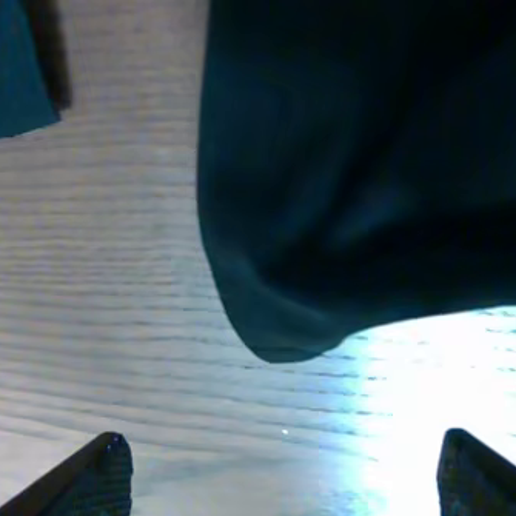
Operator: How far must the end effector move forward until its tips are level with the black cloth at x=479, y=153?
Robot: Approx. 5.2 cm.
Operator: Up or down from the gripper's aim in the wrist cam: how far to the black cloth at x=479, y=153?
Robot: Up: 4.6 cm.
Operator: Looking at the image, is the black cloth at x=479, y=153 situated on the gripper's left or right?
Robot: Right.
